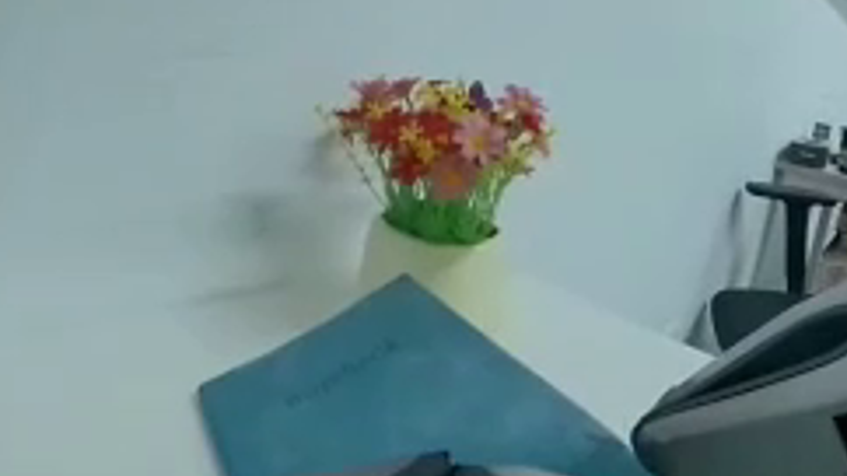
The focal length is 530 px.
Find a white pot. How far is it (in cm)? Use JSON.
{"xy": [460, 278], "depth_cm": 35.6}
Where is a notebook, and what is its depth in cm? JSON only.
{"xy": [390, 383], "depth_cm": 26.0}
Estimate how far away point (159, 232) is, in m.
0.349
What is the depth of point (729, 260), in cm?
128.0
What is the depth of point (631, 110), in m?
0.748
